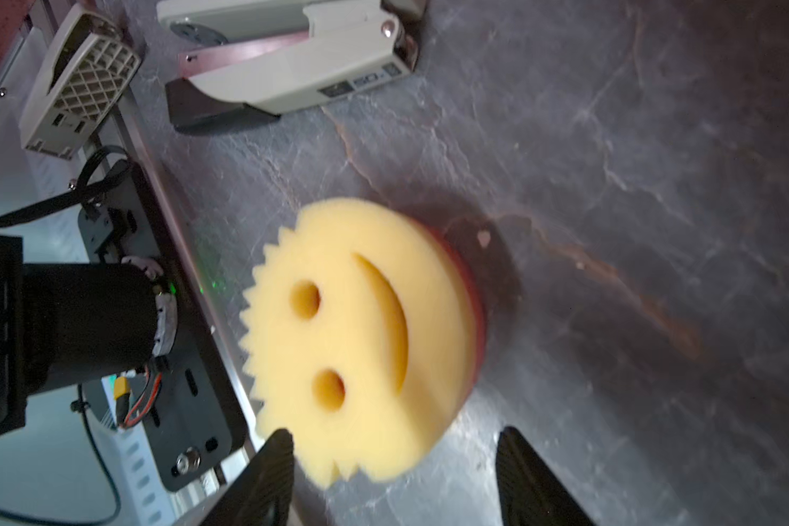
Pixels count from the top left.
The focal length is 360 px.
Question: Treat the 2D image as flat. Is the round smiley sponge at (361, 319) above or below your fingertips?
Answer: above

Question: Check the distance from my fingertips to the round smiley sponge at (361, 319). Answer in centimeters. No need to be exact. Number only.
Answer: 5

